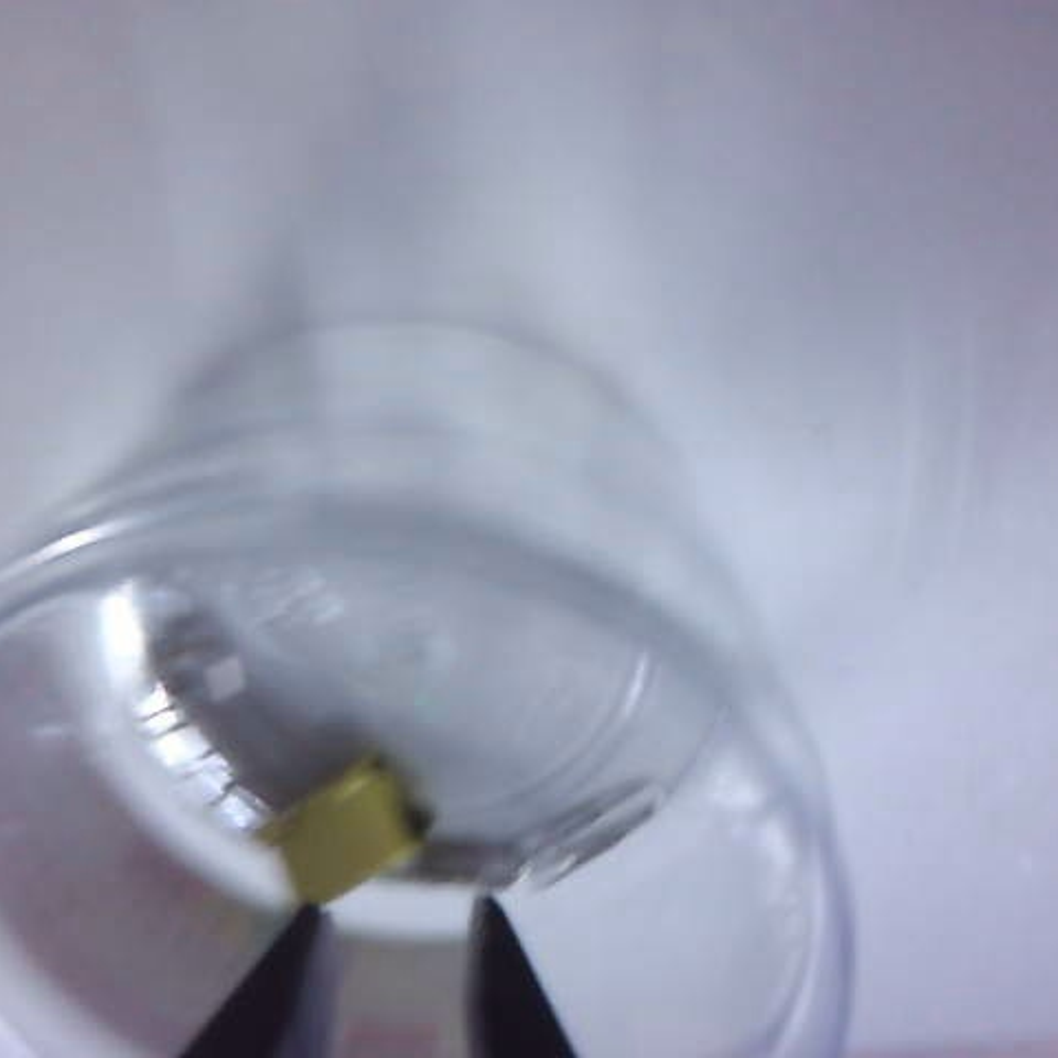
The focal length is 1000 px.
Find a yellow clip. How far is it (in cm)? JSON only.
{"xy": [355, 827], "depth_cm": 16.1}
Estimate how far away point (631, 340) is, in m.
0.133
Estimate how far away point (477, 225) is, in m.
0.127
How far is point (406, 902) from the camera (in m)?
0.179
